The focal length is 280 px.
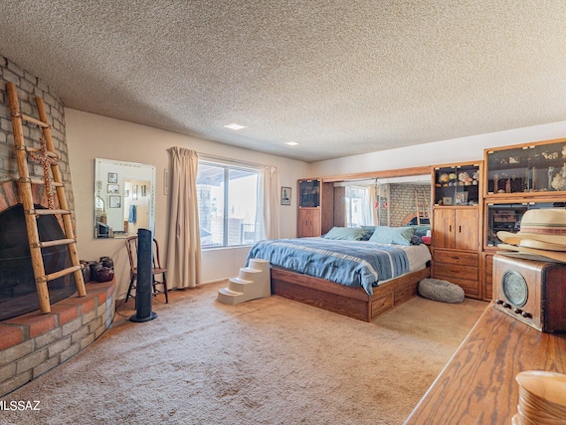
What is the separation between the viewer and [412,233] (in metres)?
4.65

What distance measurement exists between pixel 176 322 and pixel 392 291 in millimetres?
2648

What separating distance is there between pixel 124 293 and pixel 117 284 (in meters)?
0.17

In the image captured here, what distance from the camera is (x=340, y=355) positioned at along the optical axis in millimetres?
2436

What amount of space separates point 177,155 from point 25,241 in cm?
234

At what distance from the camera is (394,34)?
2.00 m

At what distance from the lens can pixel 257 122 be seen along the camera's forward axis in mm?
3865

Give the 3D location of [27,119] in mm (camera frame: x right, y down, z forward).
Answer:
(-2225, -804, 2340)

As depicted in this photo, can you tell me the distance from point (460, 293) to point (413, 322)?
127cm

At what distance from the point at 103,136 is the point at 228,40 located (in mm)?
2543

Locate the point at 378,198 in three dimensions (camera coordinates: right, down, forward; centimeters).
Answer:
(183, -27, 549)

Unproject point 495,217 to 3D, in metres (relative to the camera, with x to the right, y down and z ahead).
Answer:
(3.00, 0.07, 4.09)

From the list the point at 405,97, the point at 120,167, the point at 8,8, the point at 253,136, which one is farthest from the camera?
the point at 253,136

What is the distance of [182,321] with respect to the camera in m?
3.07

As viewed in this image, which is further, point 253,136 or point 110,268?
point 253,136

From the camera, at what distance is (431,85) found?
9.12ft

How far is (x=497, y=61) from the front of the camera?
2.37 m

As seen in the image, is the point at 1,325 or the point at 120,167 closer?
the point at 1,325

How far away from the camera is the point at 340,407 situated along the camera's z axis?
1.79 meters

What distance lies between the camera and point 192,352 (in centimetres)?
241

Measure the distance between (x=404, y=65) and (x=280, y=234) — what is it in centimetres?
420

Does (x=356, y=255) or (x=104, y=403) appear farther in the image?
(x=356, y=255)

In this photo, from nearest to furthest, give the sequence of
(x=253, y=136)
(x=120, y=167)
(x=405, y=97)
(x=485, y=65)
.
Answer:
1. (x=485, y=65)
2. (x=405, y=97)
3. (x=120, y=167)
4. (x=253, y=136)
